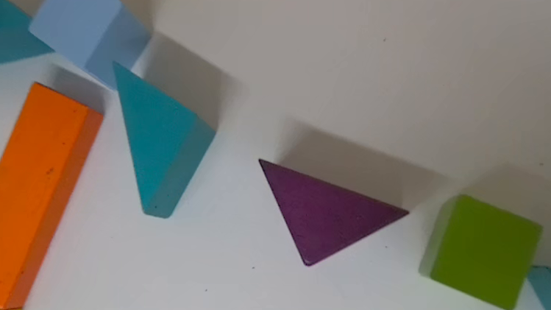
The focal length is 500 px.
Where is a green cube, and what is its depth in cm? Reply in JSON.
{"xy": [480, 254], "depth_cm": 17.1}
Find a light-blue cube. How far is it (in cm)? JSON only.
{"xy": [87, 26], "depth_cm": 19.5}
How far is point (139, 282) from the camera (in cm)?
21.3
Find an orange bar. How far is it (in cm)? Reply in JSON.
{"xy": [53, 134], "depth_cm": 21.2}
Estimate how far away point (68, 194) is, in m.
0.217
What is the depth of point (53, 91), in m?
0.214
